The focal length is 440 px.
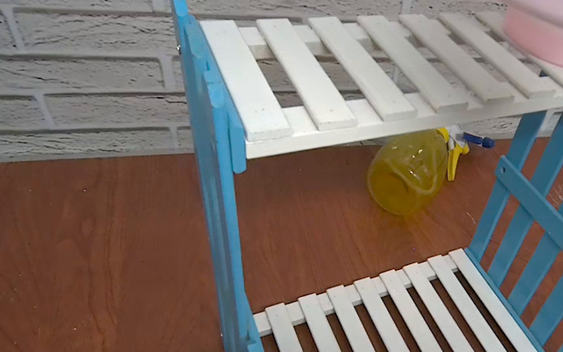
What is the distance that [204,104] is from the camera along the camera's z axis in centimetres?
20.8

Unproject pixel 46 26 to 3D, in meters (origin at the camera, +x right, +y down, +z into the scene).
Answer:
(-0.247, -0.148, 0.581)

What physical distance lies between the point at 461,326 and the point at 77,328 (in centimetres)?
37.5

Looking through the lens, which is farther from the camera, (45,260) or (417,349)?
(45,260)

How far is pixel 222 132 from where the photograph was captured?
18.8cm

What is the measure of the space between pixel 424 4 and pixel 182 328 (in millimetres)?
485

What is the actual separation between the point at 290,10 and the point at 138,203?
0.947 ft

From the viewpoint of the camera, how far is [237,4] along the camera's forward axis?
583 mm

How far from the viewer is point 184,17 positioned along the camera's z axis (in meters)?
0.241

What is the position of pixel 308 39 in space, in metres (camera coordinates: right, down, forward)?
(0.018, -0.070, 0.260)

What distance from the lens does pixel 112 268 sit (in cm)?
50.3

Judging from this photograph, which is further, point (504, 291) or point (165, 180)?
point (165, 180)

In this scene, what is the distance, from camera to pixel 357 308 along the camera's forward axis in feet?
1.477

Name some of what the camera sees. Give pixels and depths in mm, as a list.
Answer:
- yellow bottle (405, 177): 536 mm

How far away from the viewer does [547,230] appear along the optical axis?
36.1 cm

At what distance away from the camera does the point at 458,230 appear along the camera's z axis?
54.0 centimetres

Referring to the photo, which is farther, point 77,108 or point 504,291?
point 77,108

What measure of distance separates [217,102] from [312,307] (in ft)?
0.982
